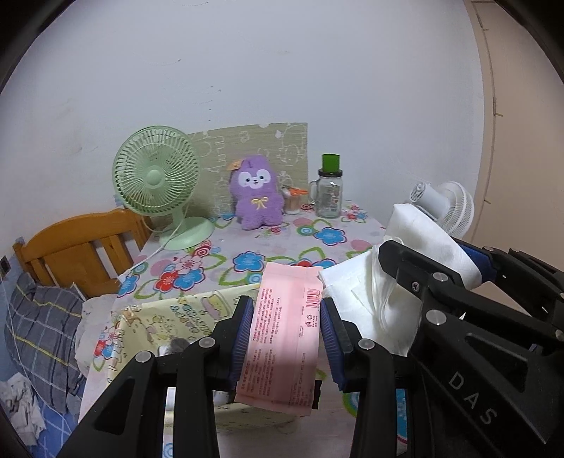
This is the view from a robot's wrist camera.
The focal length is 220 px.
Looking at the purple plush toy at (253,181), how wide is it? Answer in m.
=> 0.12 m
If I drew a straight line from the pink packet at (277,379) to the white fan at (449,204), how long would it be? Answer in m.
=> 0.89 m
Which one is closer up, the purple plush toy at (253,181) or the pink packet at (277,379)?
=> the pink packet
